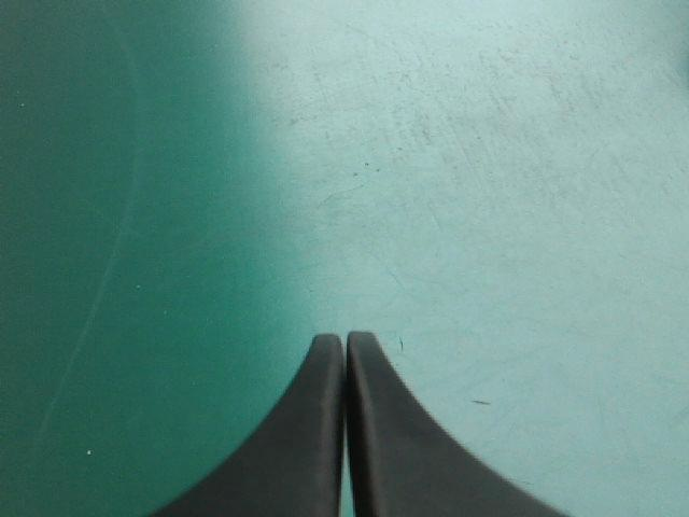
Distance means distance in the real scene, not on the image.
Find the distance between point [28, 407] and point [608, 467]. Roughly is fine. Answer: They're about 30 cm apart.
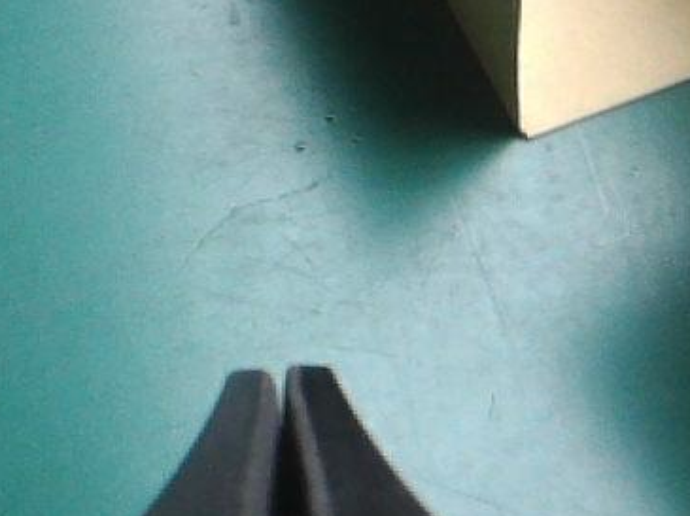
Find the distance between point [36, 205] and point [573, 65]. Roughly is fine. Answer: They're about 16 cm apart.
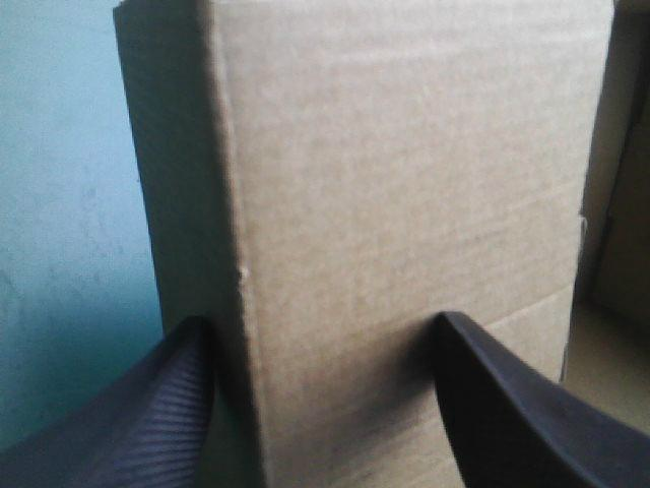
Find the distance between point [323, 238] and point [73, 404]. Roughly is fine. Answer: They're about 29 cm apart.
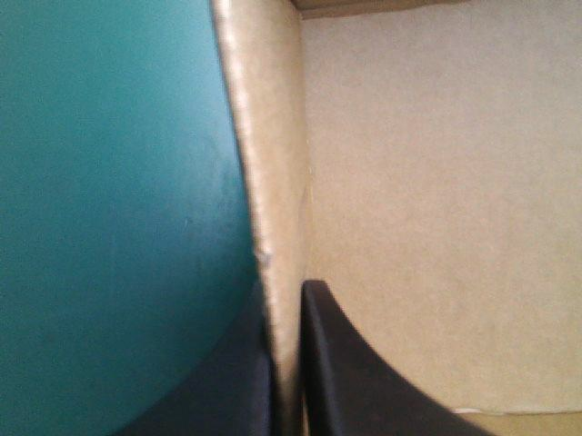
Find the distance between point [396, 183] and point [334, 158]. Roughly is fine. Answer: They're about 3 cm apart.
